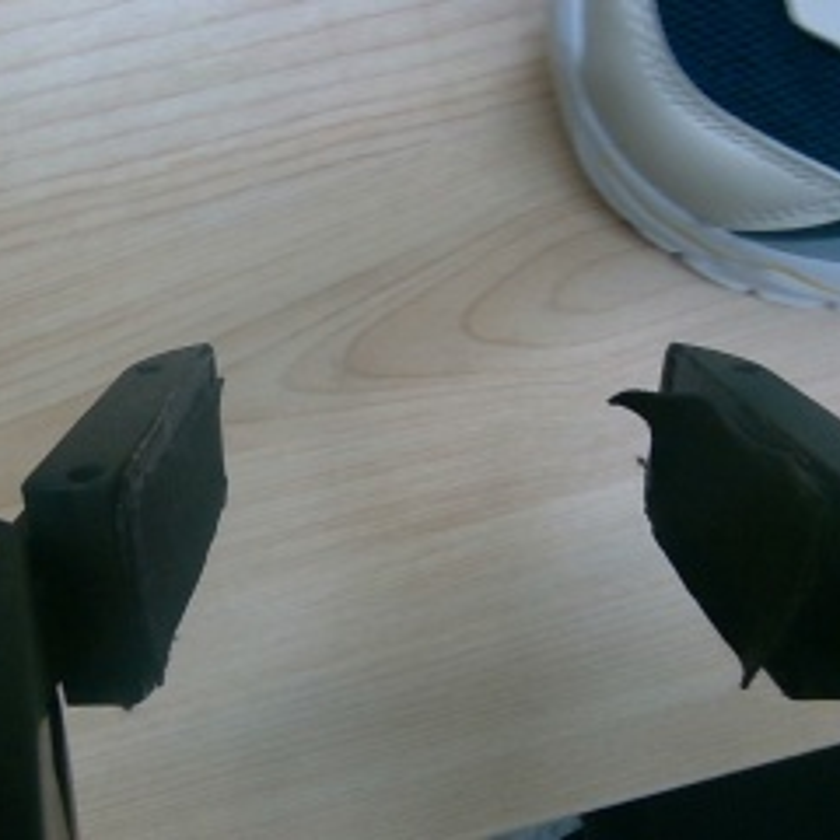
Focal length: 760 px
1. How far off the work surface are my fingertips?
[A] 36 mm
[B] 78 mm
B
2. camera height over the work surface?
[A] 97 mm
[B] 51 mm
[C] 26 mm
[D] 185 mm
D
